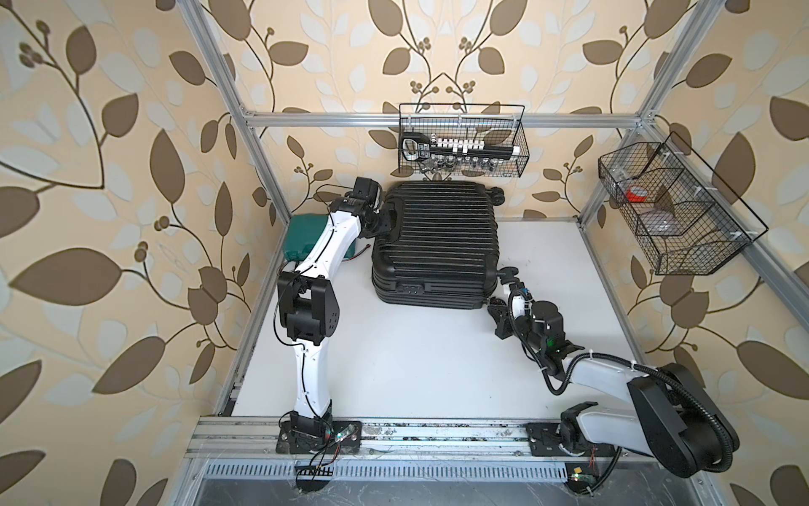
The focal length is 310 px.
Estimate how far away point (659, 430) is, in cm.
43.5
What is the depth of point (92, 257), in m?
0.545
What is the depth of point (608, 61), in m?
0.831
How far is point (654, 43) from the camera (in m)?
0.794
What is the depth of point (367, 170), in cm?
109.6
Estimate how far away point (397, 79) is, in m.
0.867
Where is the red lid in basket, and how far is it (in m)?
(638, 194), 0.826 m
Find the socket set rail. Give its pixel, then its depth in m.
(464, 150), 0.828 m
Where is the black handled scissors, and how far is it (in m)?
(413, 150), 0.882 m
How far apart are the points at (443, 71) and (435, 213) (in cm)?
39.5
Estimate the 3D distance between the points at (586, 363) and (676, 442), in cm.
18.2
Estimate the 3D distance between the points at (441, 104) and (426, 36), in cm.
18.0
